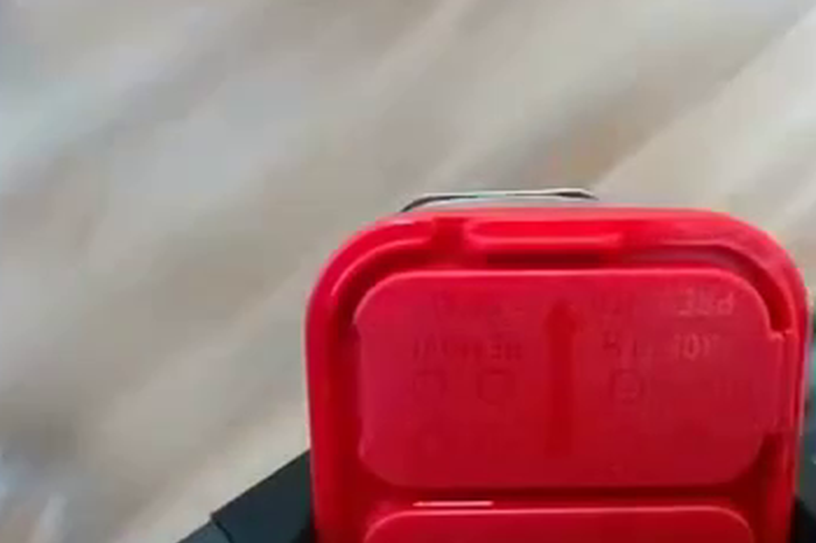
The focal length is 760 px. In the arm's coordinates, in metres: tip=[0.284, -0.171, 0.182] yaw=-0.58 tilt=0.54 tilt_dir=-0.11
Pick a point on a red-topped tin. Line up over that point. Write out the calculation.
Red-topped tin: pixel (556, 467)
Spot straight below the gripper: (240, 322)
Error right in the picture ≈ -0.017 m (measured parallel to the ground, though from here the point appears right of the landing spot)
Error up in the picture ≈ 0.009 m (measured parallel to the ground, though from here the point appears below the landing spot)
Picture right, in the arm's axes = (cos(yaw), sin(yaw)) = (cos(-0.58), sin(-0.58)) = (0.836, -0.548)
Picture up, in the arm's axes = (-sin(yaw), cos(yaw)) = (0.548, 0.836)
Move = error right × picture right + error up × picture up = -0.017 × (0.836, -0.548) + 0.009 × (0.548, 0.836) = (-0.009, 0.017) m
Target = tip + move = (0.284, -0.171) + (-0.009, 0.017) = (0.275, -0.154) m
Distance to move = √((-0.009)² + 0.017²) = 0.019 m
Already lined up (within 0.02 m)? 0.019 < 0.02, so yes
